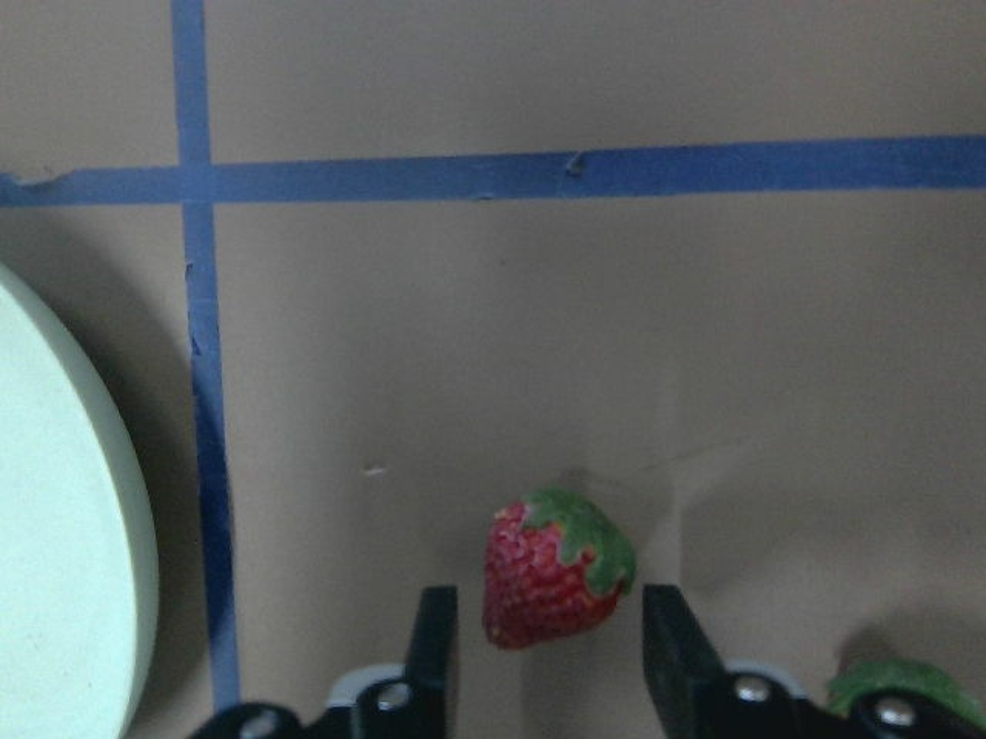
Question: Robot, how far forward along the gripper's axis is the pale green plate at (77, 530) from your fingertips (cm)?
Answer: 4.3

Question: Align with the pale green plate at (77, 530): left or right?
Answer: left

